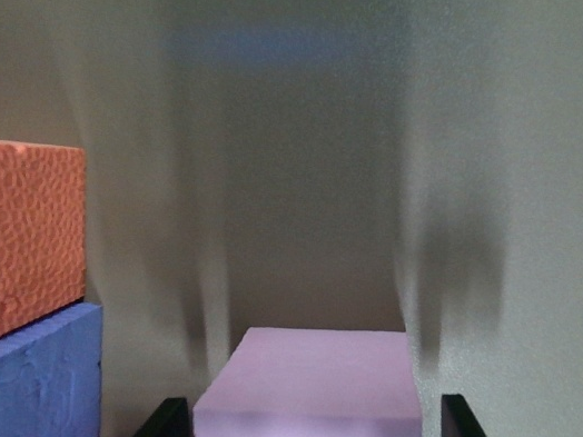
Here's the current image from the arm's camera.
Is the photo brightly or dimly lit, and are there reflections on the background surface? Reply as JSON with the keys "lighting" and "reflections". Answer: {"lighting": "dim", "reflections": true}
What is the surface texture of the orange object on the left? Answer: Bumpy and dimpled
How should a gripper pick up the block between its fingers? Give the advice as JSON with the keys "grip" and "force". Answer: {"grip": "close the fingers evenly on two opposite sides", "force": "gentle, in case the block is soft"}
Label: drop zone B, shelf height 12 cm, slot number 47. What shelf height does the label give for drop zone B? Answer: The label gives a shelf height of 12 cm.
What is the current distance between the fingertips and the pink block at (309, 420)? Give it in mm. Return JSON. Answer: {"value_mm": 51}
